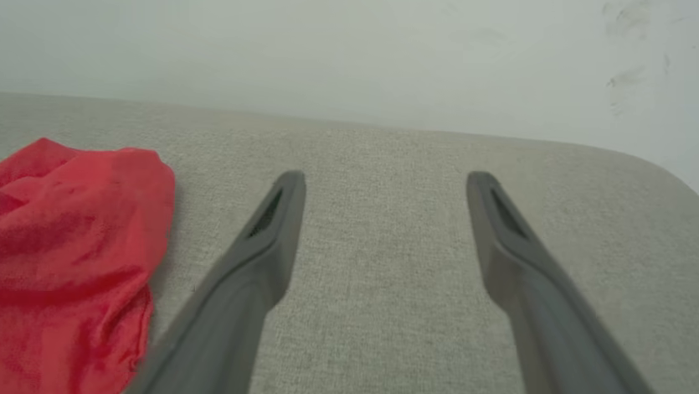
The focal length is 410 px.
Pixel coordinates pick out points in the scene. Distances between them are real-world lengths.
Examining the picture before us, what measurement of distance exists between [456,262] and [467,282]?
16 millimetres

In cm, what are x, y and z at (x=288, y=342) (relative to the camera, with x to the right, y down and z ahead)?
(-3.1, 7.3, 21.6)

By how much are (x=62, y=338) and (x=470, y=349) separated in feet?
0.650

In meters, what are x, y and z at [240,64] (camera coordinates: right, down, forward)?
(-0.164, -0.200, 0.613)

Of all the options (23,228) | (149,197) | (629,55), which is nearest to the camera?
(23,228)

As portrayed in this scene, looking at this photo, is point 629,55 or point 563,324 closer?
point 563,324

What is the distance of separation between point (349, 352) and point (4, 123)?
1.313 feet

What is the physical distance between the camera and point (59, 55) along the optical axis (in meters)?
0.646

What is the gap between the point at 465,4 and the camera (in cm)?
51.5

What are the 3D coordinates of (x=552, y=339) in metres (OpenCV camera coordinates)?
(0.033, 0.023, 0.065)

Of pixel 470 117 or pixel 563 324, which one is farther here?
pixel 470 117

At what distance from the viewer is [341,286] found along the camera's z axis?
0.244 meters

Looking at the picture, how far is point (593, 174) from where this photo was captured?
14.58 inches

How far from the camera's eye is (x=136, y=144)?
1.185 ft

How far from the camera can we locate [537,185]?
346mm

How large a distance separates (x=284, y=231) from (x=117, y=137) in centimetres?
34.4

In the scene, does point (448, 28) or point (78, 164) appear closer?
point (78, 164)

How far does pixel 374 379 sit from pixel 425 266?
3.13 inches

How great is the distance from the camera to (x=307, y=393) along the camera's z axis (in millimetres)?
198

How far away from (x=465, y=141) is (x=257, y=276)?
0.363 meters

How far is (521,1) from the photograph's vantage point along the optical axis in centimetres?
50.1

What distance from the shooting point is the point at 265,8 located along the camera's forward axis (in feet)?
1.829

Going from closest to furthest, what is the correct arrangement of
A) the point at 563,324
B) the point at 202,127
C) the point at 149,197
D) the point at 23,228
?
1. the point at 563,324
2. the point at 23,228
3. the point at 149,197
4. the point at 202,127
